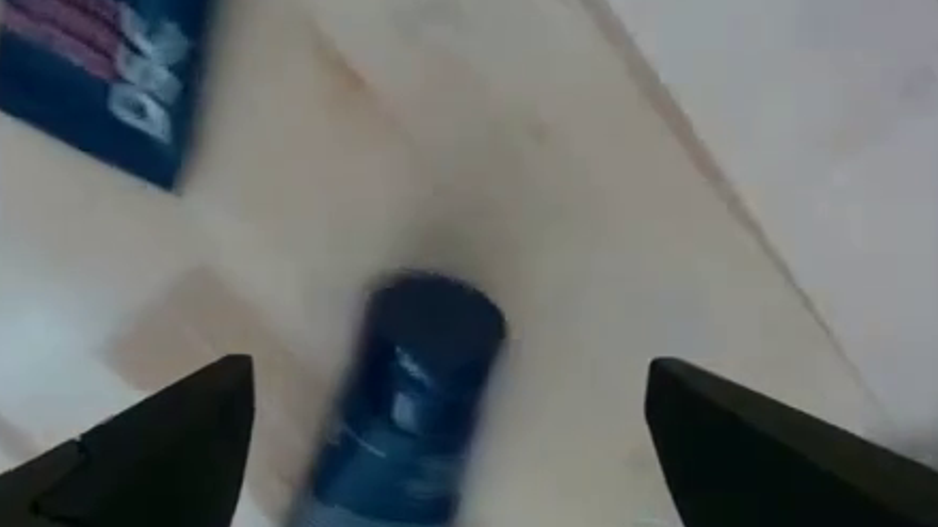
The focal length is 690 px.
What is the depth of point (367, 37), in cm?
13.1
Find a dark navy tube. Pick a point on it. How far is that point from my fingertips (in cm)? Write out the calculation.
Where the fingertips would meet: pixel (452, 385), depth ≈ 10.9 cm
Dark navy tube: pixel (397, 438), depth ≈ 13.6 cm
Ahead = object depth - fingertip depth = 13.6 - 10.9 = 2.7 cm
Right of the fingertips ≈ -0.8 cm
Down from the fingertips ≈ 1.5 cm
Distance = √(ahead² + right² + down²) = √(2.7² + (-0.8)² + 1.5²) = 3.2 cm
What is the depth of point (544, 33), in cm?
12.8
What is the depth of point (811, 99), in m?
0.127
